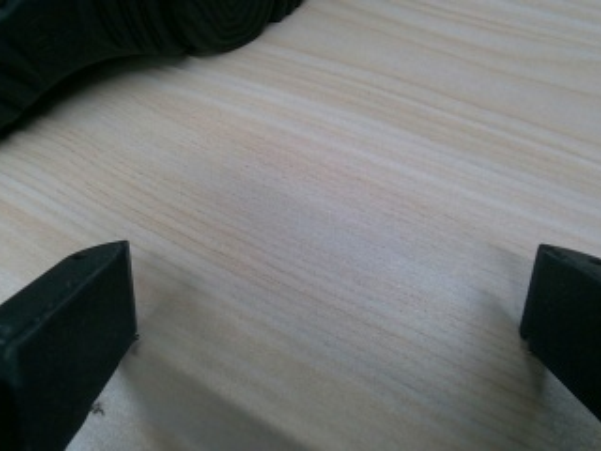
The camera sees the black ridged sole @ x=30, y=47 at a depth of 10.2 cm.
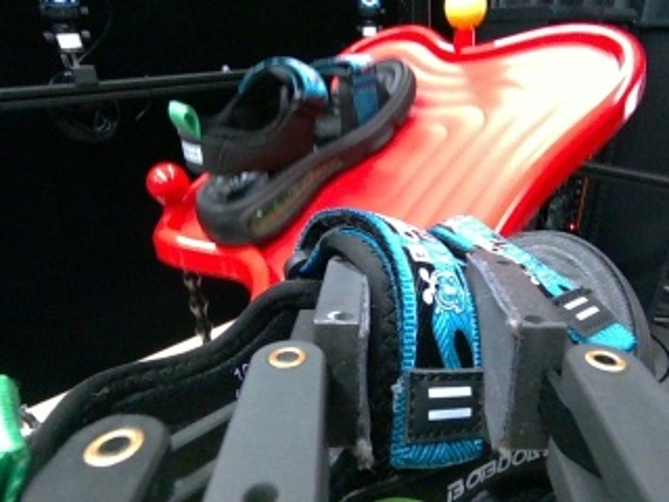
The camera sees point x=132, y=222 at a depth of 128.2 cm.
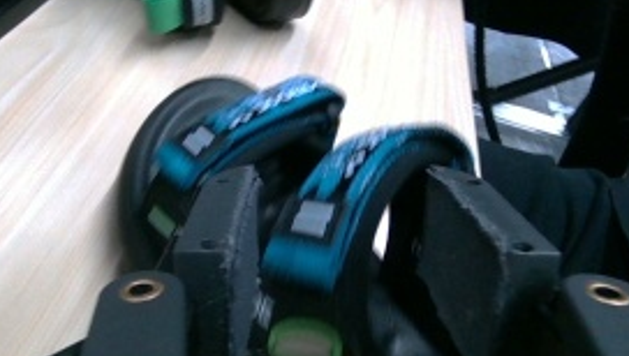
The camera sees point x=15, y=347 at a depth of 15.6 cm.
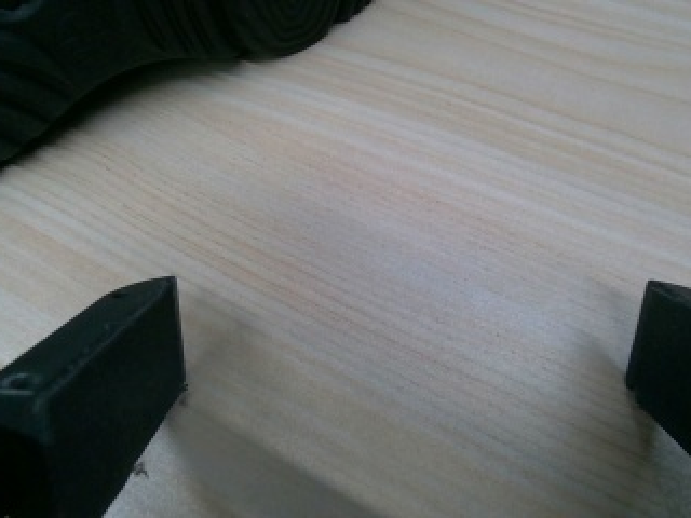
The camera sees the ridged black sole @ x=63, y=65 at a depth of 11.0 cm.
